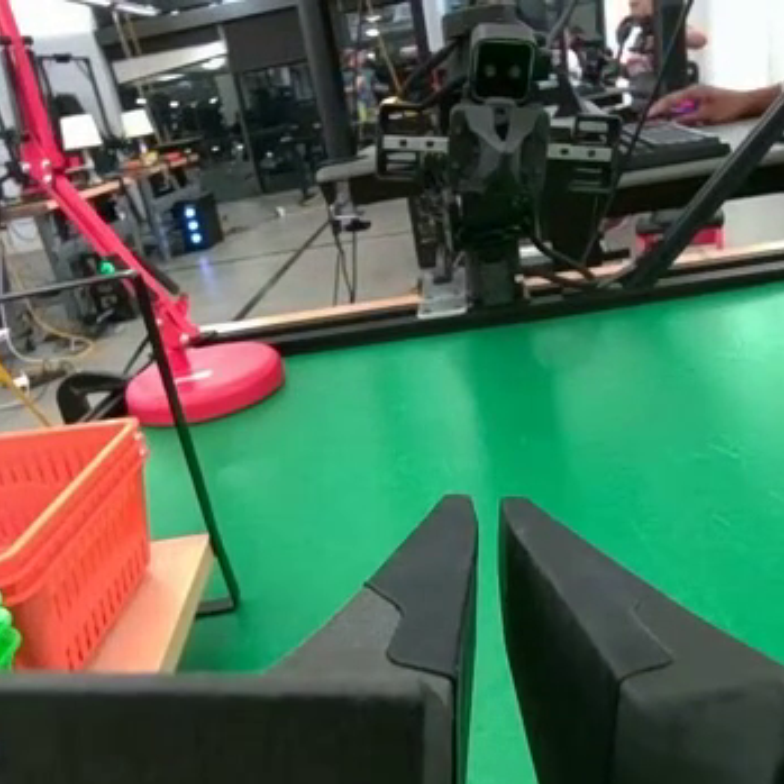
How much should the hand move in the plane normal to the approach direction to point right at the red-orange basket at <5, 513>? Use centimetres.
left: 20.3 centimetres and down: 10.6 centimetres

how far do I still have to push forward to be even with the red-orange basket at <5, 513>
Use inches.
8.1 inches

